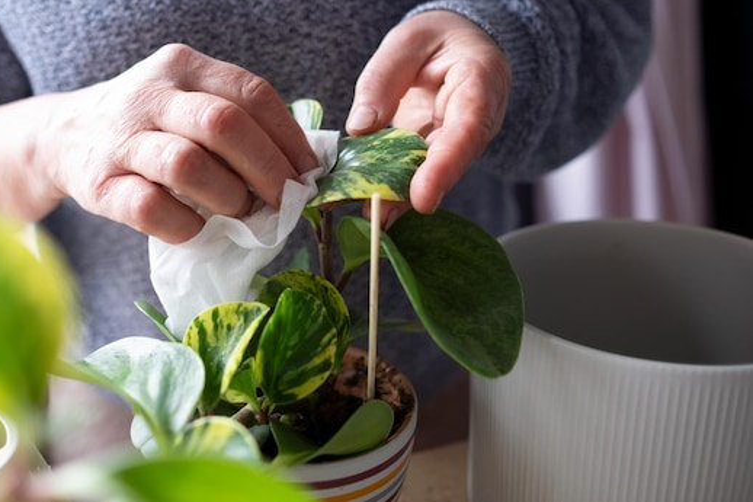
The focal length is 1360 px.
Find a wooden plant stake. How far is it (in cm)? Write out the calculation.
Pixel: (374, 291)
Edges: (371, 397), (377, 192)
Span in pixels = √((377 - 371)² + (397 - 192)²) = 205 px
True span ≈ 8.8 cm
Distance = focal length · true span / span in pixels = 1360 · 8.8 / 205 = 58.4 cm
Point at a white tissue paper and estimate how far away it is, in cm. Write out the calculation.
Pixel: (231, 248)
Edges: (163, 307), (337, 141)
Span in pixels = √((337 - 163)² + (307 - 141)²) = 240 px
True span ≈ 11.5 cm
Distance = focal length · true span / span in pixels = 1360 · 11.5 / 240 = 65.2 cm
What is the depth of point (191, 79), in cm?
70.2
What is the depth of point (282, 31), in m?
0.87
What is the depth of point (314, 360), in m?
0.58
